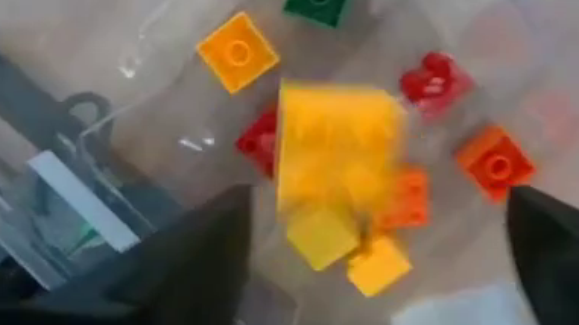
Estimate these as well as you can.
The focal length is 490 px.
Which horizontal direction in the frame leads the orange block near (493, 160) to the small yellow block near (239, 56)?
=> left
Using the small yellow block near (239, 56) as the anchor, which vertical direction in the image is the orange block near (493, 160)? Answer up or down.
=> down
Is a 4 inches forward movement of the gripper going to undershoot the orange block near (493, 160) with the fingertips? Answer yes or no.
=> yes
